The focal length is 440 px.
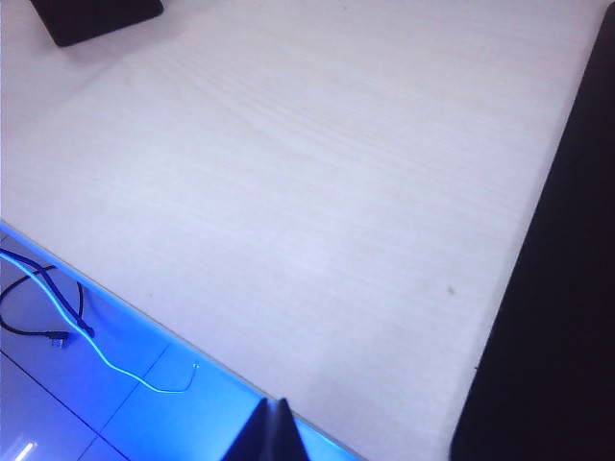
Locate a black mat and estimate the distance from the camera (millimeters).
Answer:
(557, 289), 151 millimeters

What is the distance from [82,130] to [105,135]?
0.01 metres

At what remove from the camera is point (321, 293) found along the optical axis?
0.16 m

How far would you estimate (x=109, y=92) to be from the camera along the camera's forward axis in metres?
0.25

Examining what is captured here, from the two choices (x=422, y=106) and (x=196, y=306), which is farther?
(x=422, y=106)

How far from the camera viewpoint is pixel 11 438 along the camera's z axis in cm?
61.9

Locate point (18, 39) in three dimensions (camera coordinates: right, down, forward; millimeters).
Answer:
(-198, -128, 293)

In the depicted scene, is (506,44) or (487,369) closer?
(487,369)

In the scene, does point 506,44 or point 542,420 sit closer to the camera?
point 542,420

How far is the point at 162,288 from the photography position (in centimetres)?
16.9

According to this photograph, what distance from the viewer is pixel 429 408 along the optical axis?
0.442 feet

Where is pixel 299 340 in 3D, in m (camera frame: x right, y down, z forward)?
(-0.005, 0.039, 0.151)

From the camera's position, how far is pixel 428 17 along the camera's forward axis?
259 mm

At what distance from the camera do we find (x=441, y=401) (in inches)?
5.33

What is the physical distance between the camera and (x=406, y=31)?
253 millimetres

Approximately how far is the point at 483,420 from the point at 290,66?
0.20 meters

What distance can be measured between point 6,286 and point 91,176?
28.44 inches

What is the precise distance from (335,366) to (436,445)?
0.123 ft
